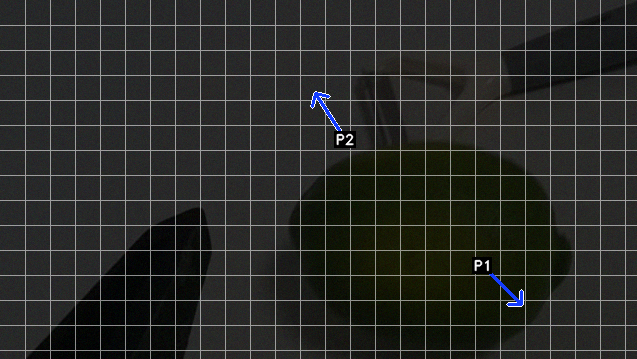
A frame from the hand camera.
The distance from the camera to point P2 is 34 centimeters.
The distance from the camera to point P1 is 19 centimeters.
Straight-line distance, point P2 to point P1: 17 centimeters.
